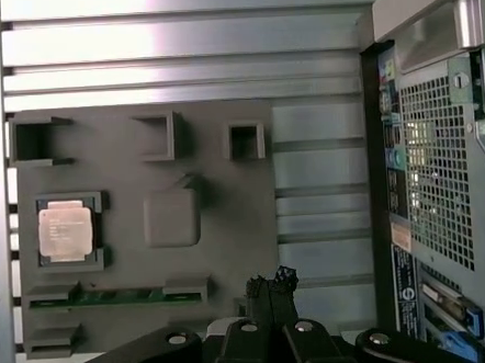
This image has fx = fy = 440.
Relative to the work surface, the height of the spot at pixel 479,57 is 15 cm.
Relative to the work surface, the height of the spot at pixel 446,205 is 12 cm.
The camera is 38 cm above the work surface.
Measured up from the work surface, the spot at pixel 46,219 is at 2 cm.
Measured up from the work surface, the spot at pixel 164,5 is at 0 cm.
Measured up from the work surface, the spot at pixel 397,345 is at 27 cm.
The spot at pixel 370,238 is 0 cm above the work surface.
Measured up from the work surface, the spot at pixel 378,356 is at 28 cm.
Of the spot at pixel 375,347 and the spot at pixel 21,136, the spot at pixel 21,136 is lower.
